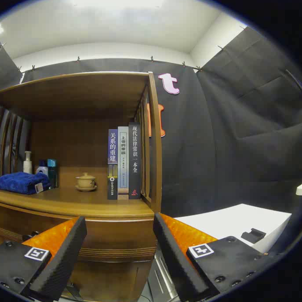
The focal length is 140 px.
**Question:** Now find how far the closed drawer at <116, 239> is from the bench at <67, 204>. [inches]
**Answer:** approx. 6.7in

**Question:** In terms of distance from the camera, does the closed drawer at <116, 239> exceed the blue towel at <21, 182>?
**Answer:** no

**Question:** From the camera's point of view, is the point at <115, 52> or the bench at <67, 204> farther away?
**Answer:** the point at <115, 52>

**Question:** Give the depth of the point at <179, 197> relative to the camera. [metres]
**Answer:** approx. 1.003m

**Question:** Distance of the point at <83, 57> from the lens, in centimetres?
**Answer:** approx. 112.5cm

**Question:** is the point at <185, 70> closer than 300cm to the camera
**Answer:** yes

